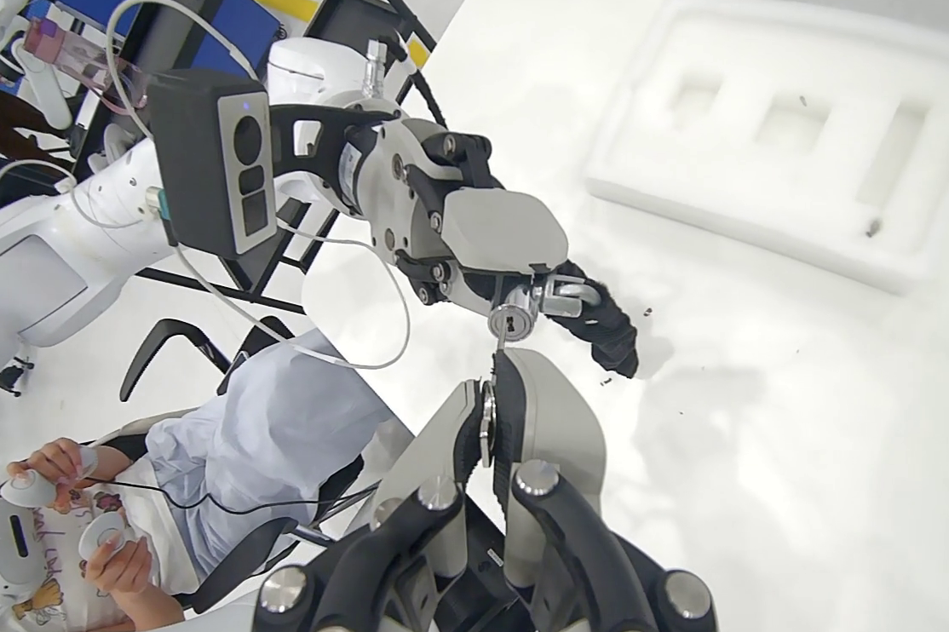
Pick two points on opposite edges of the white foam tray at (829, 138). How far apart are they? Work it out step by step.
True size ≈ 21.1 cm
Edge pixels: (760, 246), (836, 10)
Apparent size = √((836 − 760)² + (246 − 10)²) = 248 px
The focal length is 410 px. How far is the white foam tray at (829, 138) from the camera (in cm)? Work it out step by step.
Depth = focal length × true size ÷ apparent size = 410 × 21.1 ÷ 248 = 34.9 cm
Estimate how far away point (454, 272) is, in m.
0.206
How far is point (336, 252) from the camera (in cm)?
62.3
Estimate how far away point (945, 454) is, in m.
0.300
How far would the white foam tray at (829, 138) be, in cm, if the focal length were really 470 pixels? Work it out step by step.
Depth = focal length × true size ÷ apparent size = 470 × 21.1 ÷ 248 = 40.0 cm
